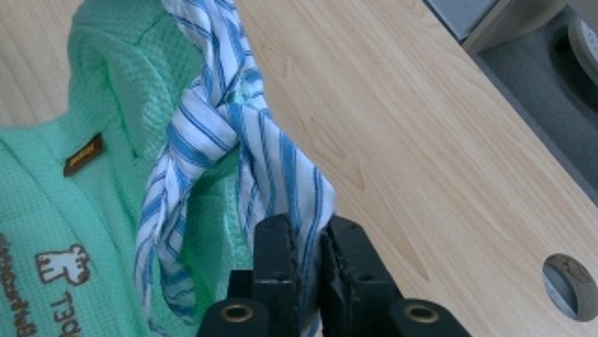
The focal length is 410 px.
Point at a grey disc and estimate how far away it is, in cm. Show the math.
Pixel: (572, 285)
Edges: (544, 261), (597, 314)
Apparent size = sqrt((597 - 544)^2 + (314 - 261)^2) = 75 px
Actual size: about 4.9 cm
Distance = focal length * actual size / apparent size = 410 * 4.9 / 75 = 26.8 cm
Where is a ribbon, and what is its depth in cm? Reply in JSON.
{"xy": [287, 187], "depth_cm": 8.7}
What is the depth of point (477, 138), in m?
0.32
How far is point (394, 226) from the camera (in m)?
0.26
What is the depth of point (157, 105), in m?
0.12
